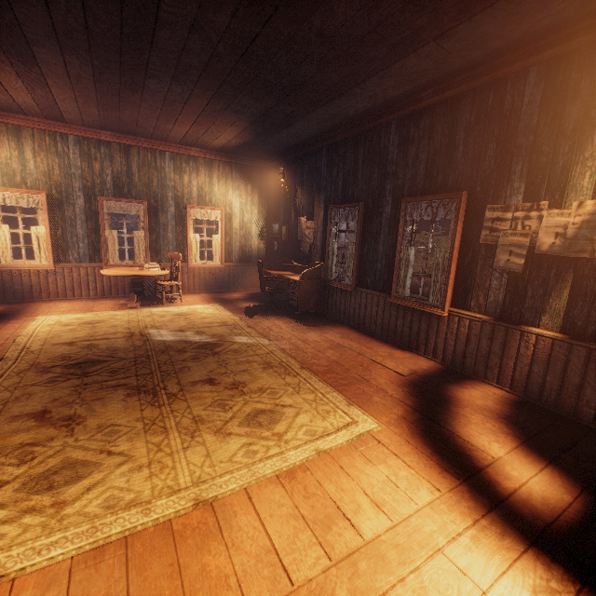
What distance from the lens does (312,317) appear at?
22.2 ft

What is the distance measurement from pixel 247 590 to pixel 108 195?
8.24 metres

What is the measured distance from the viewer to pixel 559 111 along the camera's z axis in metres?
3.15

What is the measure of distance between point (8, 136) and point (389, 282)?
8.30 m

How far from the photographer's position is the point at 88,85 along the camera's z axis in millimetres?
4719

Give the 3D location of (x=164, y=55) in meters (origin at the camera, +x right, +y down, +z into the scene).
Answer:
(-1.71, -3.10, 3.81)

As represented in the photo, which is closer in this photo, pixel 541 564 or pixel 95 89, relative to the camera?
pixel 541 564

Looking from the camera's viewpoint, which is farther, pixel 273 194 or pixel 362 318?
pixel 273 194

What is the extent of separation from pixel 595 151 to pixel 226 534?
4559 mm

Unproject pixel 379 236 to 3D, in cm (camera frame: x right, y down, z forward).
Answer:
(148, -113, 542)

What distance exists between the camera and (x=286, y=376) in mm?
3732

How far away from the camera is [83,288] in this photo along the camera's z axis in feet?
24.1

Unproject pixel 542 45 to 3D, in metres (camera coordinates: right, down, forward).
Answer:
(2.60, -2.69, 3.17)

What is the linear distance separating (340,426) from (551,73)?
4.31 m

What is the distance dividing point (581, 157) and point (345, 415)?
355cm

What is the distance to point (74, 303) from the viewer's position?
22.7ft

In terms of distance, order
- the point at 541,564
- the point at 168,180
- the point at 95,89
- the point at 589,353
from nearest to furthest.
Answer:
the point at 541,564 → the point at 589,353 → the point at 95,89 → the point at 168,180

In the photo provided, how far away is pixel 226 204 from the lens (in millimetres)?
8727

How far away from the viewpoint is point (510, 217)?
3594mm

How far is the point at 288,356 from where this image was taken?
4406 millimetres

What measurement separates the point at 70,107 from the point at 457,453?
816cm

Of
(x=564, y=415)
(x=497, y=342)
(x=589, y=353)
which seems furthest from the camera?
(x=497, y=342)

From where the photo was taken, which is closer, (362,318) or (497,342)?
(497,342)
